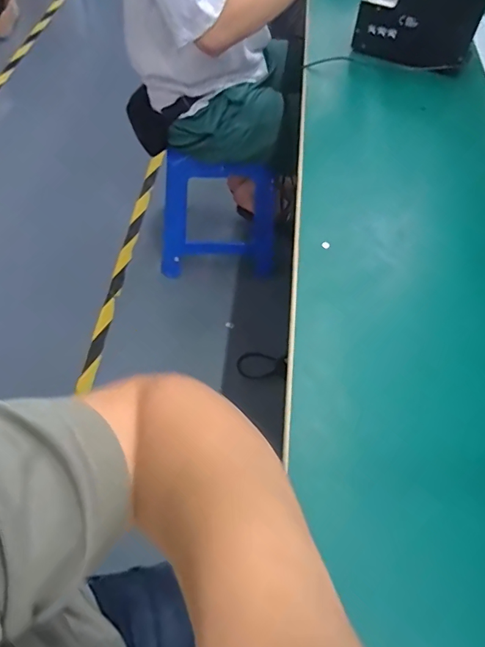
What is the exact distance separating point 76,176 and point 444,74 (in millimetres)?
1560

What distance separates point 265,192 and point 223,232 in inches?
17.15

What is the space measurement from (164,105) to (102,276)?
1.08m

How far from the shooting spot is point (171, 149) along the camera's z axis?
108.9cm

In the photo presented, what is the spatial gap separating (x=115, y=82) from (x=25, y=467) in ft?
6.78

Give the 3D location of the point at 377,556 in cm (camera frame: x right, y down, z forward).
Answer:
(17.3, 29.7, 59.8)

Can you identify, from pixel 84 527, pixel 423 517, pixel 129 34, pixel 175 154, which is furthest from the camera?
pixel 175 154

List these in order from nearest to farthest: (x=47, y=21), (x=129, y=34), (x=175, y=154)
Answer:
1. (x=129, y=34)
2. (x=175, y=154)
3. (x=47, y=21)

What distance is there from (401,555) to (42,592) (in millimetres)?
495

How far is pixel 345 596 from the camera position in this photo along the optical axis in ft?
1.97

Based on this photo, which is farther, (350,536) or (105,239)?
(105,239)

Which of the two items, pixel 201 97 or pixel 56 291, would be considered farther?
pixel 56 291

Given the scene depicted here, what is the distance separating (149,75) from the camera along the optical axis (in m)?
0.89

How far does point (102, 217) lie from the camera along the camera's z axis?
1.89 meters

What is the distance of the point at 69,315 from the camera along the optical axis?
6.051ft

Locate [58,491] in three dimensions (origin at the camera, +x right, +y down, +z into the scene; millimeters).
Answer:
(-87, 79, 221)

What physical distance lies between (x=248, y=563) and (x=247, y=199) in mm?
1197

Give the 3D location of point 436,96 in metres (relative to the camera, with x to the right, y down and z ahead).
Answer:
(0.299, -0.352, 0.677)

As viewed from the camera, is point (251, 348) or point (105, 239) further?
point (105, 239)

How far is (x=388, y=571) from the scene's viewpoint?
1.904 feet

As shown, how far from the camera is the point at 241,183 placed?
127.2 centimetres

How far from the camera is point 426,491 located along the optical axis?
0.59 meters

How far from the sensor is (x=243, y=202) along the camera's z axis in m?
1.28
